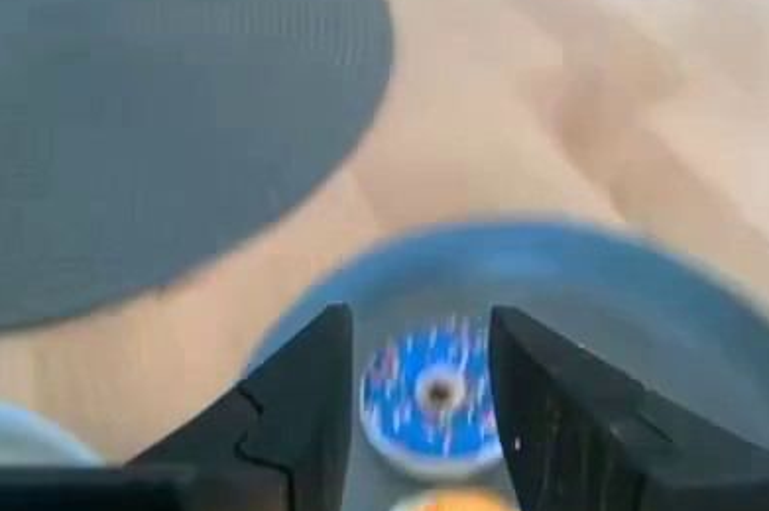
### In the wrist camera image, does the grey plate at pixel 634,305 need to be moved right or left to be at the blue mini donut?
left

### The blue mini donut is the goal: which vertical direction on screen gets the grey plate at pixel 634,305 there?
down

